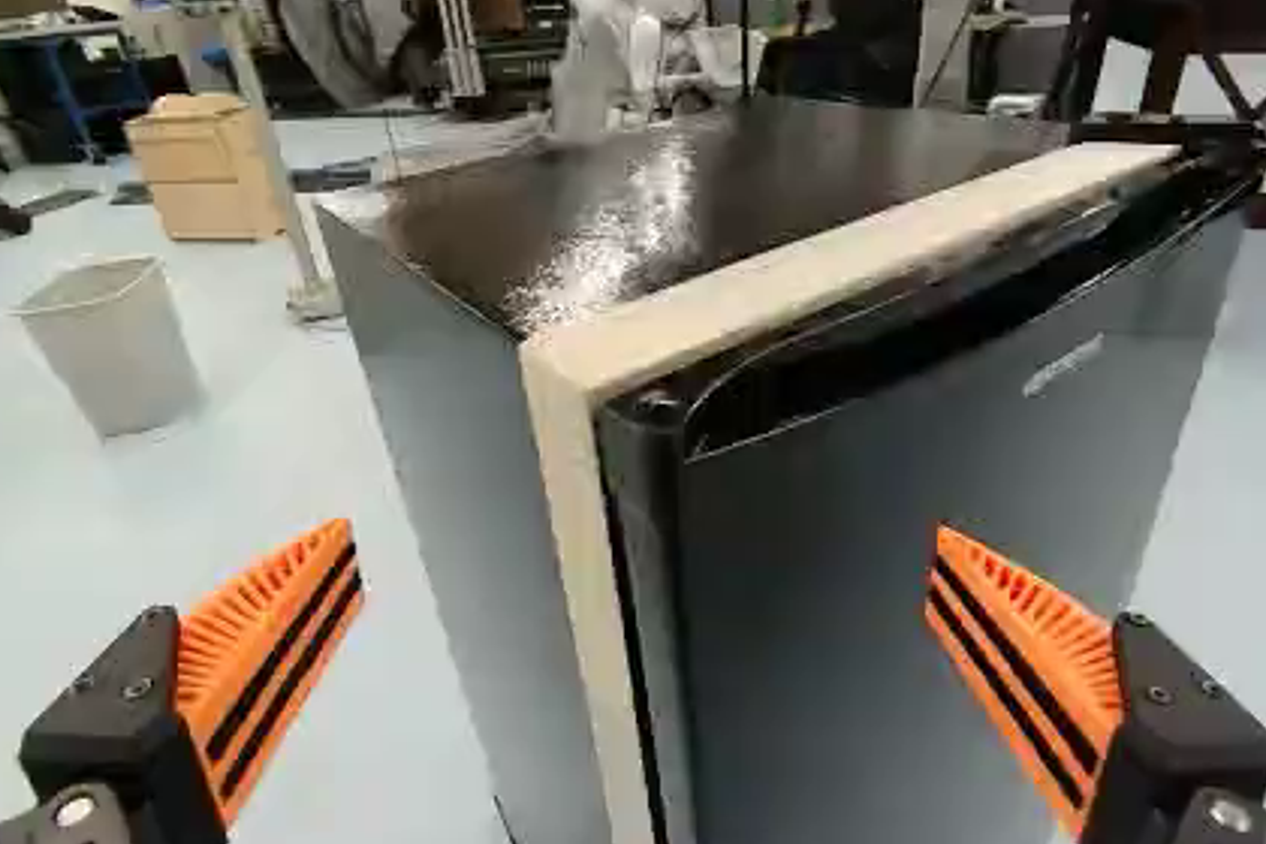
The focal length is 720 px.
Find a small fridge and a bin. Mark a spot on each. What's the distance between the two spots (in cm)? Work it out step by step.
Small fridge: pixel (694, 366), depth ≈ 24.5 cm
Bin: pixel (103, 327), depth ≈ 165.3 cm
Difference across the image ≈ 129.4 cm
Depth difference = 165.3 - 24.5 = 140.8 cm
Straight-line distance = sqrt(difference across the image^2 + depth difference^2) = sqrt(129.4^2 + 140.8^2) = 191.2 cm
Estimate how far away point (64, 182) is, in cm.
512.1
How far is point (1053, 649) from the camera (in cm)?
13.3
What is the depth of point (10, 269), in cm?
323.6
